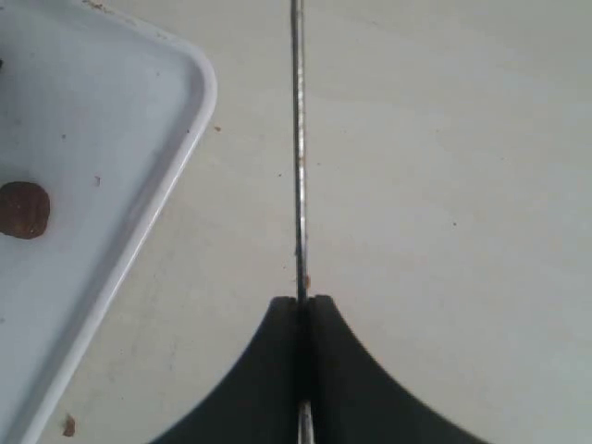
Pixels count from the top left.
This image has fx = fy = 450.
(1) What's the camera depth reading for the spot at pixel column 551, row 409? Give it in millimetres. Leave out the unit.
Solution: 205
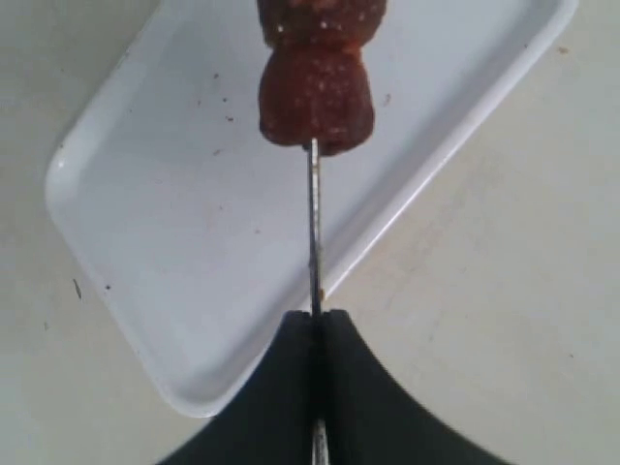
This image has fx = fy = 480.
(2) What's the camera depth reading for the tray at column 165, row 224? Give it in millimetres. Leave out the unit.
Solution: 258
